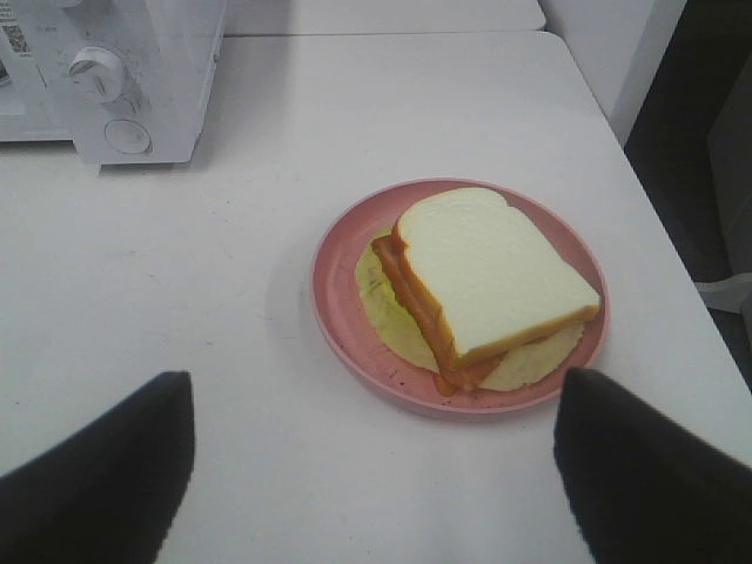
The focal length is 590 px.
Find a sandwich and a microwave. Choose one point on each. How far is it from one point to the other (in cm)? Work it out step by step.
Sandwich: pixel (463, 273), depth ≈ 39.1 cm
Microwave: pixel (106, 75), depth ≈ 43.0 cm
Difference across the image ≈ 29.1 cm
Depth difference = 43.0 − 39.1 = 3.9 cm
Total distance = √(difference across the image² + depth difference²) = √(29.1² + 3.9²) = 29.4 cm
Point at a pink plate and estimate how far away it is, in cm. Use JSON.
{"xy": [405, 384], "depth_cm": 38.9}
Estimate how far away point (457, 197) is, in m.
0.441
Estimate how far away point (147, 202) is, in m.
0.507
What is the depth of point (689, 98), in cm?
183.4
